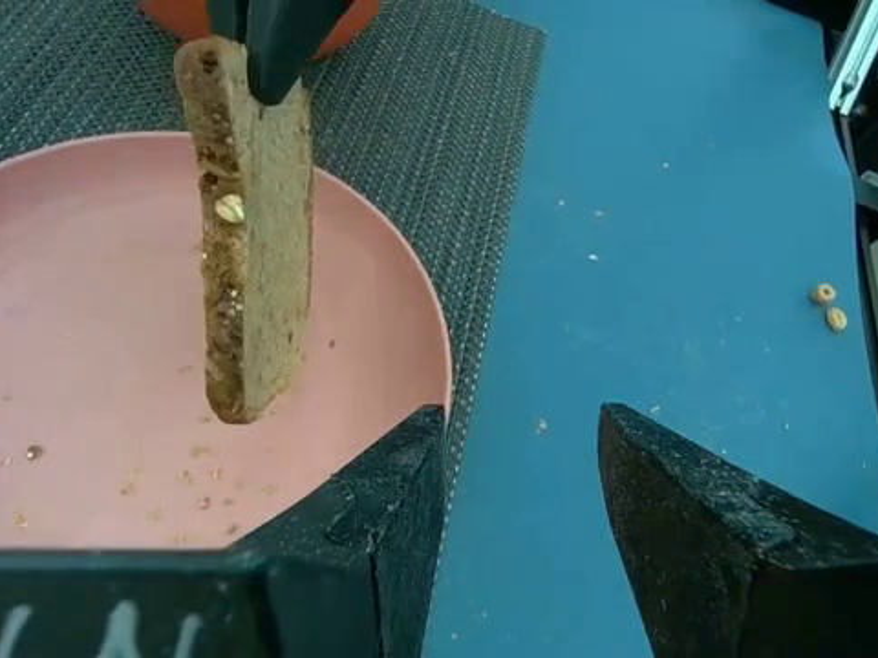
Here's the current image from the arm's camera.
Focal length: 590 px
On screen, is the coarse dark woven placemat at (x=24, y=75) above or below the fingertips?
The coarse dark woven placemat at (x=24, y=75) appears above the fingertips in the photo.
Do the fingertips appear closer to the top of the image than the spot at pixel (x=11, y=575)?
Yes.
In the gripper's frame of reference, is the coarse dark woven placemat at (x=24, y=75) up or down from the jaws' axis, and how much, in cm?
Go 7.6 cm up.
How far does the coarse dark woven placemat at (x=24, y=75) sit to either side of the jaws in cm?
I'd say 21.7 cm to the left.
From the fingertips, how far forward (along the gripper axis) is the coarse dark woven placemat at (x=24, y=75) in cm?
That'd be 19.7 cm.
